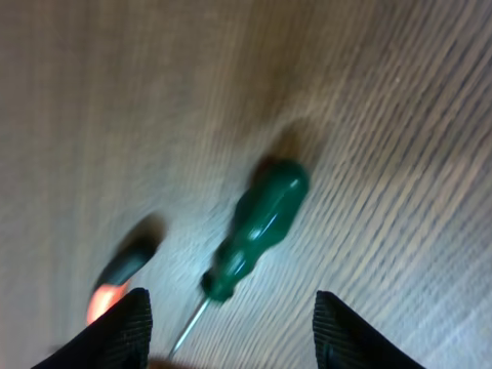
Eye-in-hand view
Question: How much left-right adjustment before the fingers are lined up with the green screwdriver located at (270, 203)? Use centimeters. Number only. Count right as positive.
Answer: 1.3

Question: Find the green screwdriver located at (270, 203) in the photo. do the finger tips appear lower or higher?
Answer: lower

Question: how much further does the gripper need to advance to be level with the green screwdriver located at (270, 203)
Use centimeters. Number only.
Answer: 2.9

